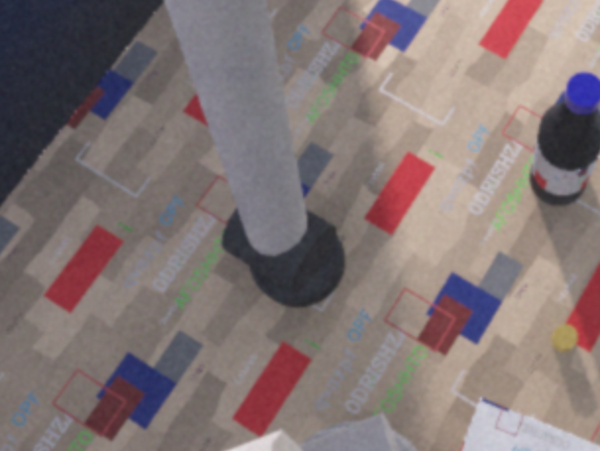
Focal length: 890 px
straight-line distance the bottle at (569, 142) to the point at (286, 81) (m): 0.35
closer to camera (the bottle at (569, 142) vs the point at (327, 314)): bottle at (569, 142)
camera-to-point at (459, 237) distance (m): 0.89
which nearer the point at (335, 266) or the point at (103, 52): point at (335, 266)
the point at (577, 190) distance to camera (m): 0.84
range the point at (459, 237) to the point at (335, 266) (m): 0.13
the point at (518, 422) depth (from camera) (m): 0.77
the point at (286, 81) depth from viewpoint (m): 0.97
